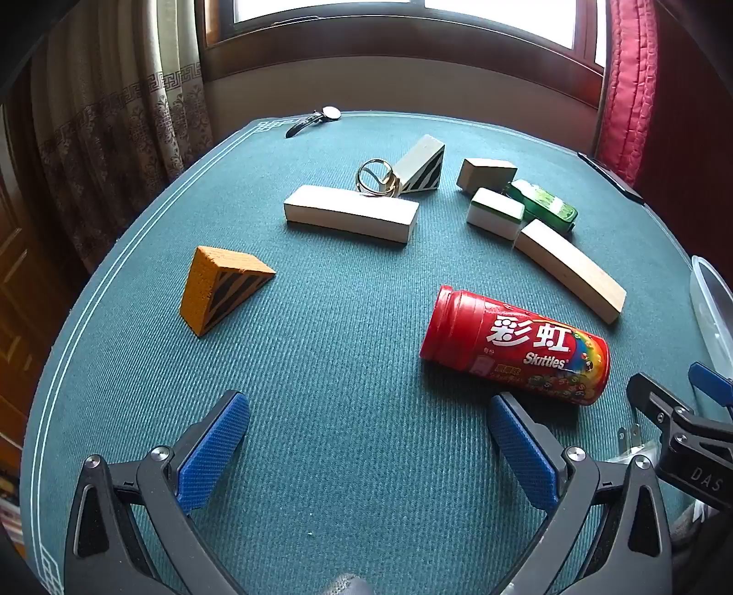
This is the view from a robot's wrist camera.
(1) Which one is more distant from the lens: the point at (x=434, y=198) or the point at (x=298, y=132)?
Solution: The point at (x=298, y=132)
(2) Which object has the greater depth, the point at (x=412, y=512) or the point at (x=309, y=224)?
Solution: The point at (x=309, y=224)
(3) What's the distance to the point at (x=246, y=220) from the camera position?
Solution: 197 millimetres
(4) Kindly provide the distance between the point at (x=441, y=131) and the point at (x=434, y=198).
Solution: 226 millimetres
(5) Say whether the point at (x=441, y=131) sits closer to the lens than the point at (x=348, y=385) does.
Solution: No
(6) The point at (x=309, y=224) from the point at (x=246, y=220), distance?
Solution: 55 millimetres
